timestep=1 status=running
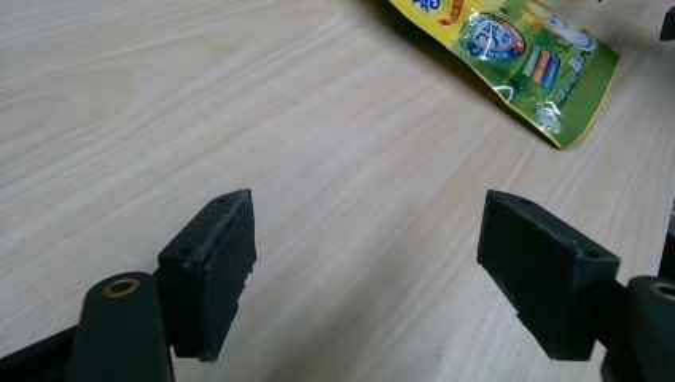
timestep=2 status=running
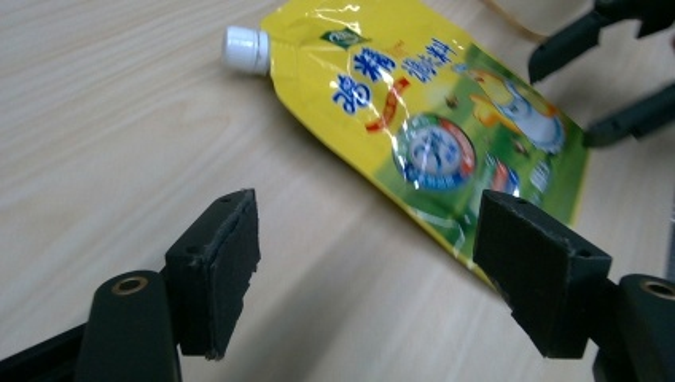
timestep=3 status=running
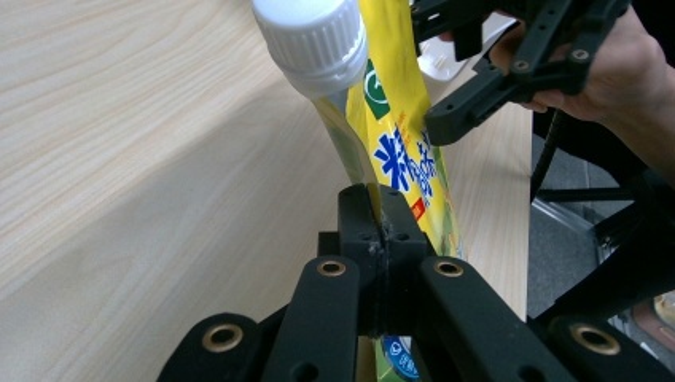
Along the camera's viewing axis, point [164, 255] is 187 mm out.
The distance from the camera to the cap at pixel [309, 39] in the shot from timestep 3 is 76 mm.
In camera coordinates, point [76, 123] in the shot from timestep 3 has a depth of 215 mm.
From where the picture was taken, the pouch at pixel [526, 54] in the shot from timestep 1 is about 215 mm away.
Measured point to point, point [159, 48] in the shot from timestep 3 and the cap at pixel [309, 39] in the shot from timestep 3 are 258 mm apart.
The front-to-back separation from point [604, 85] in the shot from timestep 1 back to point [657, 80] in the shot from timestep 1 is 52 mm.
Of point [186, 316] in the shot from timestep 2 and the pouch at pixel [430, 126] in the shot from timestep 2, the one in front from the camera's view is point [186, 316] in the shot from timestep 2.
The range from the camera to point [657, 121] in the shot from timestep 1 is 247 mm.
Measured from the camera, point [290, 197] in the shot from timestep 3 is 237 mm away.
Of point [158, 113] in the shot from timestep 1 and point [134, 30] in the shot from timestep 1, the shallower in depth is point [158, 113] in the shot from timestep 1.
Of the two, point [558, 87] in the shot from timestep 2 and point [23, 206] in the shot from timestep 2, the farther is point [558, 87] in the shot from timestep 2.
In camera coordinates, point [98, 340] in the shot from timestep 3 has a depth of 157 mm.
